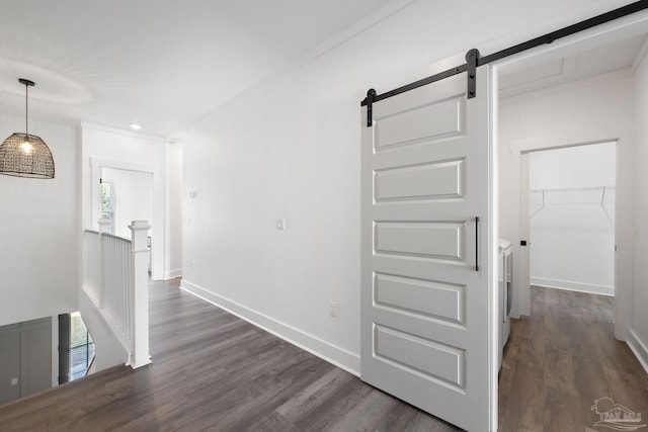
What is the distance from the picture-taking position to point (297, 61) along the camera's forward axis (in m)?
2.63

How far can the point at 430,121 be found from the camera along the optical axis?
1678 millimetres

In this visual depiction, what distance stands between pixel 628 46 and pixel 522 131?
111 cm

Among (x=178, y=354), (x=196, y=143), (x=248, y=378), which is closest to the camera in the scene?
(x=248, y=378)

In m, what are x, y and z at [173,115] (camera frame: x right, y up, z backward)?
(-2.29, 1.52, -4.09)

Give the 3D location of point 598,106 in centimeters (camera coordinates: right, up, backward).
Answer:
(291, 116, -285)

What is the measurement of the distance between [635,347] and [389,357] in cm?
241

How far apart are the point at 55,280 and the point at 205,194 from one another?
2.85 metres

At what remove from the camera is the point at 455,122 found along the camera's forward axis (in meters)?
1.58

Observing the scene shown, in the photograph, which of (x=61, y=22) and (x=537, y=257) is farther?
(x=537, y=257)

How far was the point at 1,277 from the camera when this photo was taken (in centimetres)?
389

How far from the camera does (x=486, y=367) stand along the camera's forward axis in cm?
148

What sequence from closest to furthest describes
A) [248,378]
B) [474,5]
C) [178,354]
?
[474,5], [248,378], [178,354]

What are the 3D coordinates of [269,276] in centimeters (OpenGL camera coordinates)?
(-60, -67, -297)

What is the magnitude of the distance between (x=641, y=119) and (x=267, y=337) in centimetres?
409

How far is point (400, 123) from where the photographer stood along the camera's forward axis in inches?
71.5

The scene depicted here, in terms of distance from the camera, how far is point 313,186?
248cm

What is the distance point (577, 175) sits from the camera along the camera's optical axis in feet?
14.9

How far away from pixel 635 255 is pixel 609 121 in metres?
1.38

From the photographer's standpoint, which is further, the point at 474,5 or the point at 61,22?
the point at 61,22

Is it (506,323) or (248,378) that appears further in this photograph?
(506,323)

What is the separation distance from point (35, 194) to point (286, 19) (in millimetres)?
4778

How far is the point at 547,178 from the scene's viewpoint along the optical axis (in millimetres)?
4828
